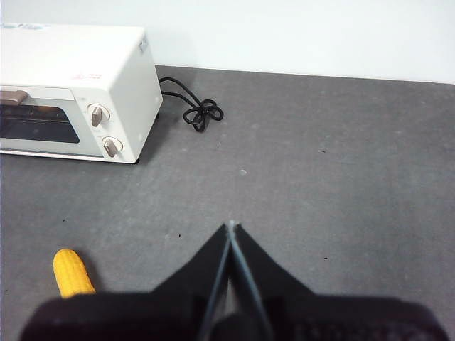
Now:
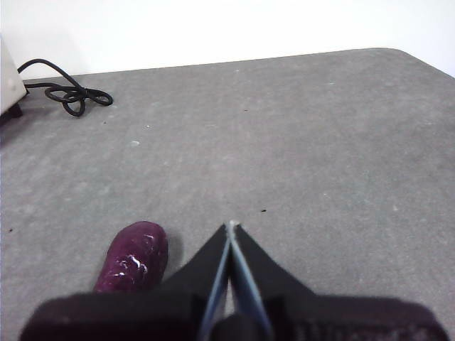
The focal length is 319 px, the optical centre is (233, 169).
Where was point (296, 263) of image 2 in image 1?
hidden
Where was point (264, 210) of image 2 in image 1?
[326, 258]
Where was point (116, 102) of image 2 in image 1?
[226, 117]
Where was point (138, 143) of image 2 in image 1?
[245, 173]
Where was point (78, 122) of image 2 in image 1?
[201, 137]
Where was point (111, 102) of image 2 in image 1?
[222, 117]
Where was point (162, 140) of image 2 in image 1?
[262, 173]
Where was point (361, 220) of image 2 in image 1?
[383, 280]
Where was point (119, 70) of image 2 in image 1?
[223, 69]
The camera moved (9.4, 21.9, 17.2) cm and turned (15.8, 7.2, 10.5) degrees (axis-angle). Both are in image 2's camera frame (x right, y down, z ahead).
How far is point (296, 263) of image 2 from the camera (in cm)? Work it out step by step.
In image 1: hidden, so can't triangulate
Depth by eye ≈ 26.0 cm
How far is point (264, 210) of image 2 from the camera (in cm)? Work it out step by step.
In image 1: (326, 258)
Lens distortion: small
Corrected for the turn = (326, 258) rotated by (-15.8, -7.2, -10.5) degrees = (316, 341)
Disparity in y = 341 − 210 = 131 px
Pixels from centre = 341 − 169 = 172 px
Depth = (focal length × move down − pixels from centre × move ahead) / disparity = (319 × 21.9 − 172 × 17.2) / 131 = (6986.1 − 2958.4) / 131 = 4027.7 / 131 = 30.7 cm
